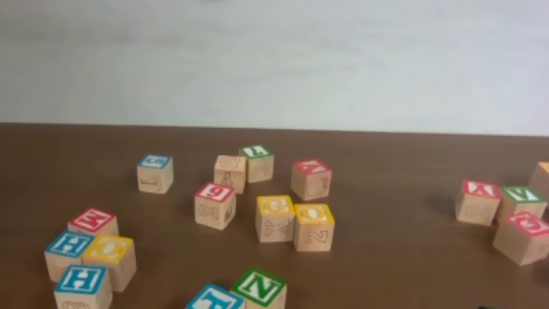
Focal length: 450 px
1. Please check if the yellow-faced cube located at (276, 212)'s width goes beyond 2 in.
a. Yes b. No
b
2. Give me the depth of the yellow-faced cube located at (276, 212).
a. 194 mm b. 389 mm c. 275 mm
b
